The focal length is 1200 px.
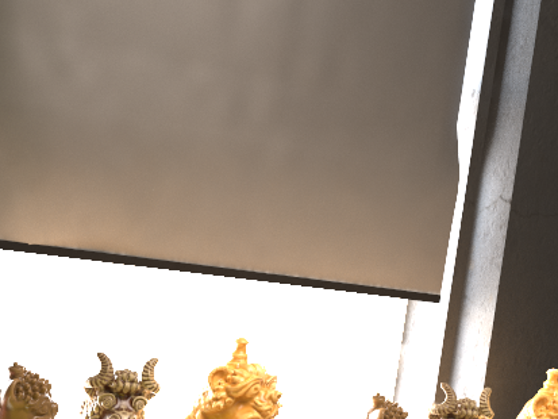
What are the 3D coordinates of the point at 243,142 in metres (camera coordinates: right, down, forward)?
(-0.12, -0.22, 3.92)

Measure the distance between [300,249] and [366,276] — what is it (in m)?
0.27

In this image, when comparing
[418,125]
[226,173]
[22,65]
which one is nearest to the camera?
[22,65]

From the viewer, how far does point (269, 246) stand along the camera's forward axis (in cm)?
399

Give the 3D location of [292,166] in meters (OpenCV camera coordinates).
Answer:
(0.04, -0.14, 4.00)

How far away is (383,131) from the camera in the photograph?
4.14 metres

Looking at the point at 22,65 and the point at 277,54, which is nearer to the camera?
the point at 22,65

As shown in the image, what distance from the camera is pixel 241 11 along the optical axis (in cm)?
390

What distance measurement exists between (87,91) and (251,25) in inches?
23.9

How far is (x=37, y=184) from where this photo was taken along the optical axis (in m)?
3.63

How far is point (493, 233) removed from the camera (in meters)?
4.18

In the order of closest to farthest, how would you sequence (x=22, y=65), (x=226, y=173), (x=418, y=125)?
(x=22, y=65) → (x=226, y=173) → (x=418, y=125)

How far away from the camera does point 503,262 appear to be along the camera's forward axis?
4.12 m

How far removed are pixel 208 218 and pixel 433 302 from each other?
2.99ft

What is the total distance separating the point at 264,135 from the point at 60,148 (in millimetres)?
693

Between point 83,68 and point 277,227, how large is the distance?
0.84m

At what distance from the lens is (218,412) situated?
10.6ft

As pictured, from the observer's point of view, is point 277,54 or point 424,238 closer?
point 277,54

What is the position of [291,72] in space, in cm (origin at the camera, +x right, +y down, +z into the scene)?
(4, -46, 399)

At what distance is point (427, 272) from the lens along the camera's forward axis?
4.25 metres

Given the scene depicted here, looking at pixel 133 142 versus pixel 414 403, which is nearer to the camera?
pixel 133 142

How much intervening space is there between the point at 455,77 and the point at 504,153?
0.32m

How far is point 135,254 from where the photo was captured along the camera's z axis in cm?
380
